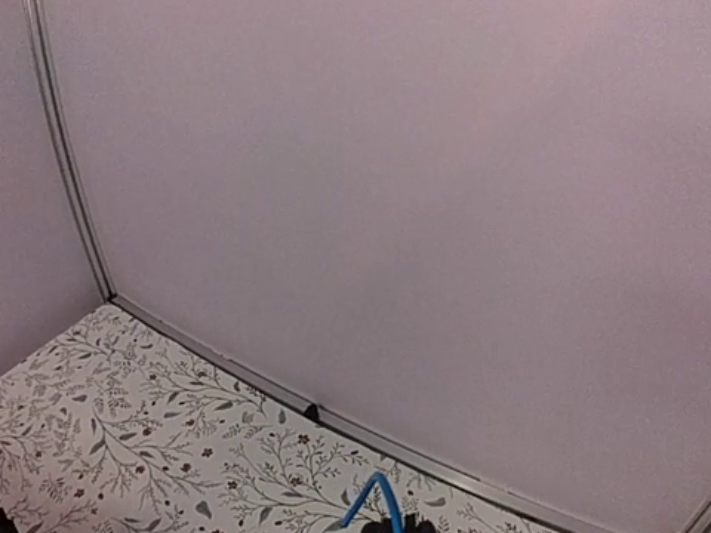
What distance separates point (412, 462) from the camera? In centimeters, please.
Approximately 66.2 cm.
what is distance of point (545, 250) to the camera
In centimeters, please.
About 42.9 cm.
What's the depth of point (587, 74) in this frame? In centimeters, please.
33.6 cm, roughly.
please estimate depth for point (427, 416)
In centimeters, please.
63.5 cm.
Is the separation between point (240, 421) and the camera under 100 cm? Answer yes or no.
yes
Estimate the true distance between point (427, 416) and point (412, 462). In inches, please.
It comes to 3.2 in.
